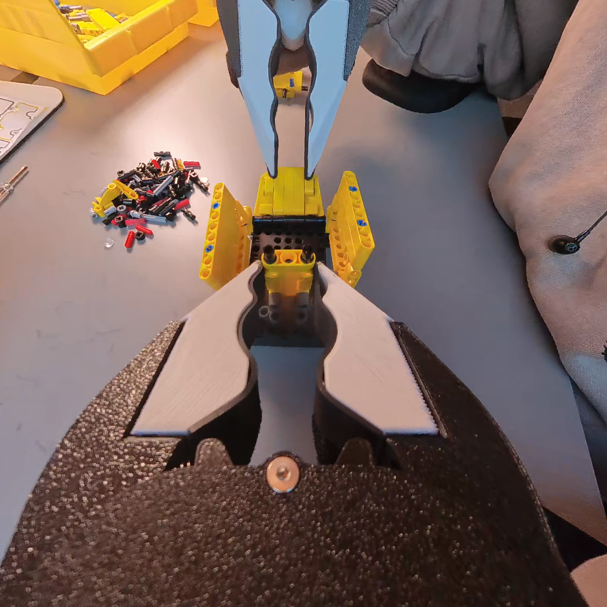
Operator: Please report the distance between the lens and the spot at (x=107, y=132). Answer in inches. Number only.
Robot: 11.7
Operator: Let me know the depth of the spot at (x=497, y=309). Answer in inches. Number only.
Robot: 8.9
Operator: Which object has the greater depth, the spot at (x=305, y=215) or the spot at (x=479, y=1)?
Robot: spot at (x=479, y=1)
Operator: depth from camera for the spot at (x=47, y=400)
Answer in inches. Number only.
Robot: 6.9
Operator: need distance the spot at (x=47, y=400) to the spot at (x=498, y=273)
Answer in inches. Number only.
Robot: 13.5
